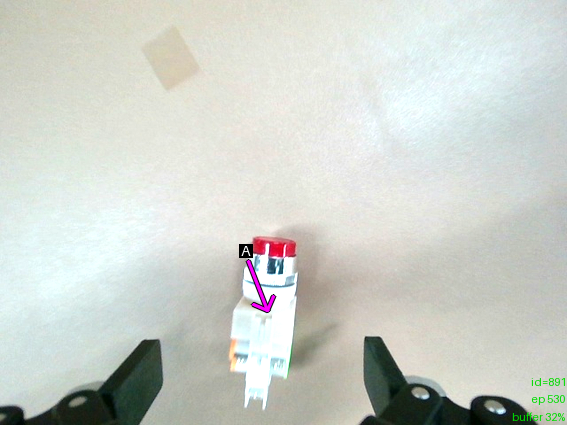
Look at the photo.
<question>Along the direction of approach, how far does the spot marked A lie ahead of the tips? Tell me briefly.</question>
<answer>Approx. 1.2 cm.</answer>
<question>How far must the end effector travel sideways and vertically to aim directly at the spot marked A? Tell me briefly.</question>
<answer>Move 0.1 cm right and 1.3 cm up.</answer>
